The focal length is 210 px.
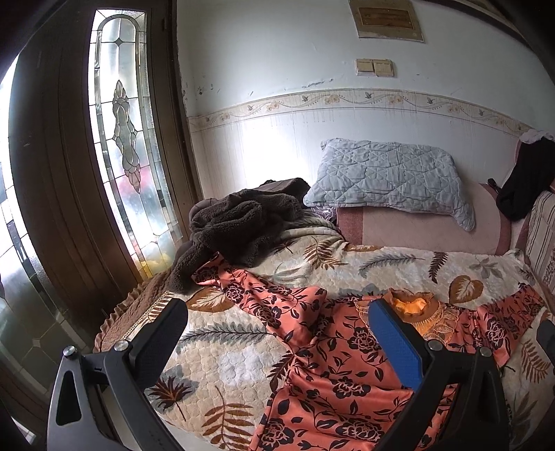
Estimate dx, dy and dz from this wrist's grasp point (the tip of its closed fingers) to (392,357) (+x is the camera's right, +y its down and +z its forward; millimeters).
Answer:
(53, 20, -55)

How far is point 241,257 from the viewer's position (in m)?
0.676

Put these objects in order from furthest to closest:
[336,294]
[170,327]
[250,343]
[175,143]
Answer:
[175,143] > [336,294] > [250,343] > [170,327]

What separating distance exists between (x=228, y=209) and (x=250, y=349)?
478 mm

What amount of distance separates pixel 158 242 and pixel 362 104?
1.237 meters

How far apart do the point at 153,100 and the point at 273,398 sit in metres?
1.294

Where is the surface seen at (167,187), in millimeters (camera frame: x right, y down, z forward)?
(-600, -281, 1037)

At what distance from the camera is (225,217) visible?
0.697 metres

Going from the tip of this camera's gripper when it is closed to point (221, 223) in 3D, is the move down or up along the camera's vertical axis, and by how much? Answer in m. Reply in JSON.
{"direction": "up", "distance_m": 0.083}

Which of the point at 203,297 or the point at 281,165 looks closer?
the point at 203,297

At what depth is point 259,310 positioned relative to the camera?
443mm

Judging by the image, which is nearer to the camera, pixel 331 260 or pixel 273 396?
pixel 273 396

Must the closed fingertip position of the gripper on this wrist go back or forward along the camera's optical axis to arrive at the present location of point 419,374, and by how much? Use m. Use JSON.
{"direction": "back", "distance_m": 0.076}

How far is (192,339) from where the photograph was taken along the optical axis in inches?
16.77

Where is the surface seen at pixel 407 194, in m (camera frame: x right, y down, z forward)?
(0.420, -0.142, 0.579)

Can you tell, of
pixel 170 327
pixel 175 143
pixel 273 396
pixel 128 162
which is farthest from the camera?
pixel 175 143

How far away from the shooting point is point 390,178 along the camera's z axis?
60.7 cm

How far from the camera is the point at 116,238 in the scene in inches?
30.35

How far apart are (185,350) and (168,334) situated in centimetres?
40.7

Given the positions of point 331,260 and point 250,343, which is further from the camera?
point 331,260

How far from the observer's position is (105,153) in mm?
655

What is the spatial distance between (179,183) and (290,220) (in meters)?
0.725

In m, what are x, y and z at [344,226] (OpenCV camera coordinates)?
(0.263, -0.049, 0.789)

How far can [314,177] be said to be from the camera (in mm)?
1037

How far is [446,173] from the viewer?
54.9 cm

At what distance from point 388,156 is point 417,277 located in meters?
0.456

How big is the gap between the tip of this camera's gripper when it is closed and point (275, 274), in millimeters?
497
